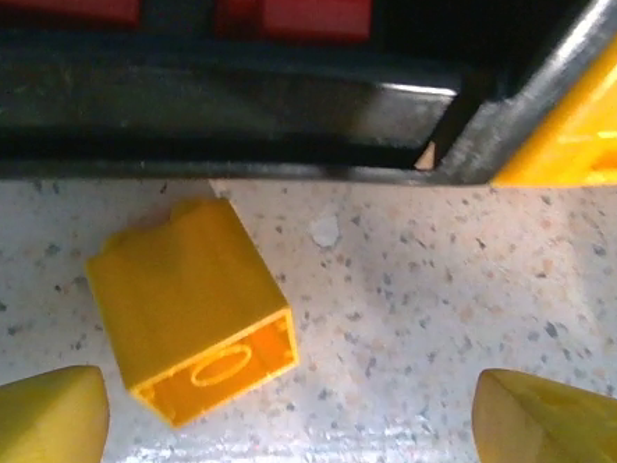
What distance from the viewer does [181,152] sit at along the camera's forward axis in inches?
3.43

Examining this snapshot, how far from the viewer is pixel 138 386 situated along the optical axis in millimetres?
92

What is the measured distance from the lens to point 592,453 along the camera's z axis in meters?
0.07

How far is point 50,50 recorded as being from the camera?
0.229 ft

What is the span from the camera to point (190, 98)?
0.264ft

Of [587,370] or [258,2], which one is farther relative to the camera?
[587,370]

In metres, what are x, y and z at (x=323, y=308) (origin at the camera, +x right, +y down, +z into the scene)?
(0.004, 0.019, 0.134)

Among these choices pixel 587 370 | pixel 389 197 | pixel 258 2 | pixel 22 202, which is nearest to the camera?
pixel 258 2

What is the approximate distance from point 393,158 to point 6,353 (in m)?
0.09

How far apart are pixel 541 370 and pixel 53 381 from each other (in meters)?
0.13

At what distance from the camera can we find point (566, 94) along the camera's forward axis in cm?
8.7

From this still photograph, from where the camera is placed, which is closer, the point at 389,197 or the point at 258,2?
the point at 258,2

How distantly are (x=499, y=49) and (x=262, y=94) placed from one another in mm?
39

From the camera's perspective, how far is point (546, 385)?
8.5 cm

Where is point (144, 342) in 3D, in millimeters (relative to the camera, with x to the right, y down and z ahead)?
(-29, 20, 96)

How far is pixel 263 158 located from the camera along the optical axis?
0.303ft

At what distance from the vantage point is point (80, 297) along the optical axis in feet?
0.38

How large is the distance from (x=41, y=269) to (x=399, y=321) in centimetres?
8.6

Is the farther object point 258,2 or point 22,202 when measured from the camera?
point 22,202

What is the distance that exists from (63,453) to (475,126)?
8.1cm

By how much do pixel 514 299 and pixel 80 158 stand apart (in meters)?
0.12

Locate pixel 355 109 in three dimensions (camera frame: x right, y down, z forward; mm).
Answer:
(8, -20, 88)

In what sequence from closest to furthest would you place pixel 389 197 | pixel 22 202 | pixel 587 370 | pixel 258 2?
pixel 258 2, pixel 22 202, pixel 389 197, pixel 587 370
